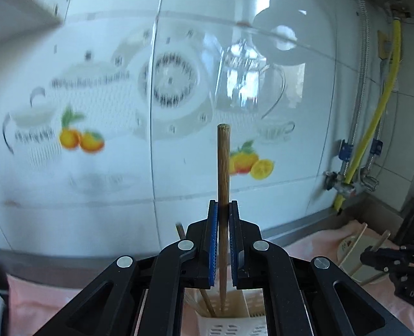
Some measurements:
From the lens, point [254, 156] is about 302 mm away.
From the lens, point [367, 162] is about 393 mm away.
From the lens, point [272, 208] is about 368 mm away.
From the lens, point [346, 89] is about 317 mm away.
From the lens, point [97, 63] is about 181 mm away.
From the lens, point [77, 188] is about 230 mm away.
